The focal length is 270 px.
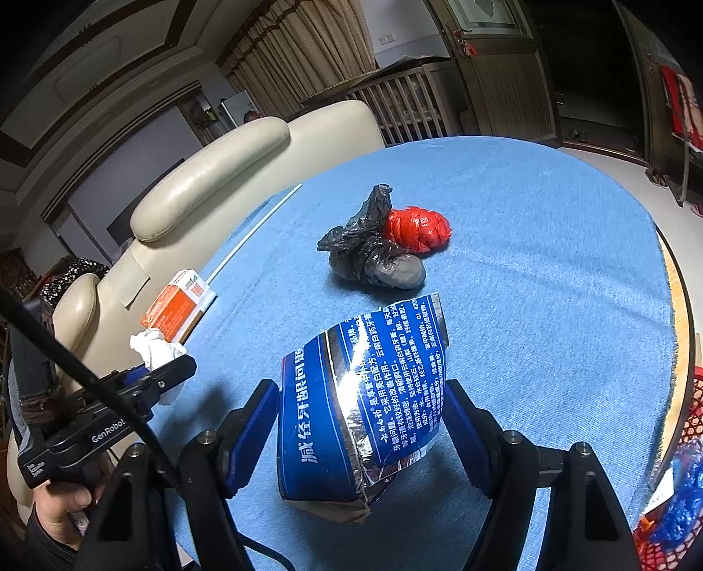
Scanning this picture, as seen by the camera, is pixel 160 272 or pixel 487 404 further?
pixel 160 272

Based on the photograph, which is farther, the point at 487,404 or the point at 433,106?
the point at 433,106

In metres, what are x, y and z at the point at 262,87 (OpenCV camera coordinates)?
(-1.318, -3.130, 2.670)

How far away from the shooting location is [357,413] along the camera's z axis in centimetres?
9.3

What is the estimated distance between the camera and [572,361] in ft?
0.46

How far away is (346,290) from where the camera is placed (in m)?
0.29

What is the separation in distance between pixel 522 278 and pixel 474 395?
116mm

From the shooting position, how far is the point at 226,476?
6.2cm

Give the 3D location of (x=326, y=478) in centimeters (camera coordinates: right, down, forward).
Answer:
(-1.1, 6.1, 8.4)

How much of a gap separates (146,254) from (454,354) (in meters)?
0.70

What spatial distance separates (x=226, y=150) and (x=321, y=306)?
0.54 meters

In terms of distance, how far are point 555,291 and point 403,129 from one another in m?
2.12

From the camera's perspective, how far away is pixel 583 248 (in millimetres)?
189

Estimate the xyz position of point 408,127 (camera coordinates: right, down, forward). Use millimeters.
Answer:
(406, -1401, 1708)

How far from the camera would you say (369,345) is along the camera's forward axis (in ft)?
0.34

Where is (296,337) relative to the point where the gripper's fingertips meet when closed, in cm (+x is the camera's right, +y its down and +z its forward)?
(-6.2, -0.7, 14.4)

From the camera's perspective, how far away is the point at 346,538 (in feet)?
0.42

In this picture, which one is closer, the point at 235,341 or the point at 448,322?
the point at 448,322

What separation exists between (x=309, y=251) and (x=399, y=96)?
1879 mm

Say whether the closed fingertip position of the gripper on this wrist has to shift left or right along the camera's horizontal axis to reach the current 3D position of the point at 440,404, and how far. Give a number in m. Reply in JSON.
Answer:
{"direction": "right", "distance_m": 0.034}

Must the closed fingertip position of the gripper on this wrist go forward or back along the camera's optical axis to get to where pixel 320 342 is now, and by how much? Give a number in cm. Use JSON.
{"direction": "back", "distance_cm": 2.1}

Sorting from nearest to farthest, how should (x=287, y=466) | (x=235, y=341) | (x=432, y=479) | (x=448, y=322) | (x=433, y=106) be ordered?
(x=287, y=466)
(x=432, y=479)
(x=448, y=322)
(x=235, y=341)
(x=433, y=106)

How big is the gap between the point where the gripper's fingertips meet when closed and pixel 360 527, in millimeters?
102

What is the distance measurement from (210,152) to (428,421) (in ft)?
2.36

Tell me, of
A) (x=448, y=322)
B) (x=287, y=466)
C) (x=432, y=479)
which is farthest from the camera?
(x=448, y=322)

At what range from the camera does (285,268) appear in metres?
0.38

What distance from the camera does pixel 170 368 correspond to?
15.9cm
